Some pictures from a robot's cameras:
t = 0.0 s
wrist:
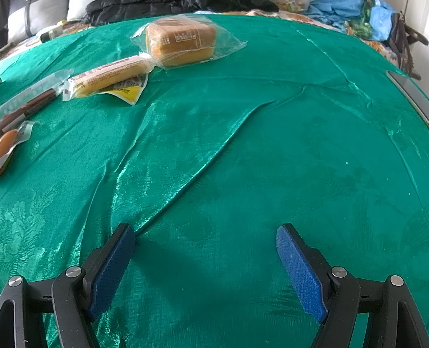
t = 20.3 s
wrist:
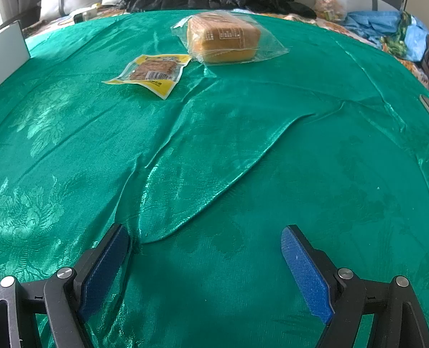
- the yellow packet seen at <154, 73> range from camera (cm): 21.0
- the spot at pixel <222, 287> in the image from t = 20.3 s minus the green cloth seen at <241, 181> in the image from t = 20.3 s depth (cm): -3.8
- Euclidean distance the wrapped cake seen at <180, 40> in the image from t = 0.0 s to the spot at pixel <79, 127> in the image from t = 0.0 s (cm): 14.0
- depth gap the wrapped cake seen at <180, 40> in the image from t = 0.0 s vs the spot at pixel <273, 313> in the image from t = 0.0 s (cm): 11.2
